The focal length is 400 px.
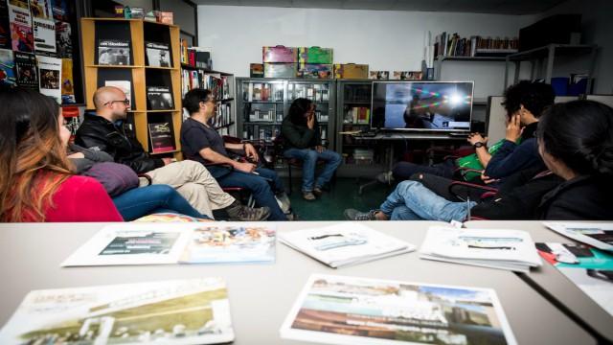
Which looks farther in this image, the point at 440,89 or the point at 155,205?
the point at 440,89

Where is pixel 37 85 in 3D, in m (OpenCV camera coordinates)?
(-1.75, -0.56, 2.58)

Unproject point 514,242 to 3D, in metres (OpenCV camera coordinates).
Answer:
(0.49, 0.17, 0.93)

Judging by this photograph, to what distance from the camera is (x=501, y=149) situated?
251 cm

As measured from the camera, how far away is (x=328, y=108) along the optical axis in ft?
18.3

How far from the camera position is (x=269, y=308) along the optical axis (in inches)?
26.0

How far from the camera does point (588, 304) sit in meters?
0.67

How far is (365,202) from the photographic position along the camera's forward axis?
14.2ft

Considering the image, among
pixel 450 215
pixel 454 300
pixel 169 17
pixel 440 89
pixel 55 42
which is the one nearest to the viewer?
pixel 454 300

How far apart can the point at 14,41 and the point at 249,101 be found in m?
3.28

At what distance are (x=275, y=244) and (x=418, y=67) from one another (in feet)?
17.9

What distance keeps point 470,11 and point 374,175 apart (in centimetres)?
273

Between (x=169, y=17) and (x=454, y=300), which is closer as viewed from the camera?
(x=454, y=300)

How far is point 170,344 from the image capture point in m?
0.54

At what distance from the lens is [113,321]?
60 centimetres

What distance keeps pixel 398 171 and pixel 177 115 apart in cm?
206

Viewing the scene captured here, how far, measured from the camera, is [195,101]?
11.0ft

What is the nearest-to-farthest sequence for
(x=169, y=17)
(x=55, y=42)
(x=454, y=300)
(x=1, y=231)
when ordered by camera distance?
(x=454, y=300), (x=1, y=231), (x=55, y=42), (x=169, y=17)

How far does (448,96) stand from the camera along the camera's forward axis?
5.29 m

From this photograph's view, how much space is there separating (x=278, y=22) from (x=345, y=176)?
2.41 metres

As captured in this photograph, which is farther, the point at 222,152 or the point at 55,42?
the point at 222,152

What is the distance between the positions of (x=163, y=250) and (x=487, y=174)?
7.17 ft

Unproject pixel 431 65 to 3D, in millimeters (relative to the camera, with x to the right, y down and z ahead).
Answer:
(1747, -1493, 5559)
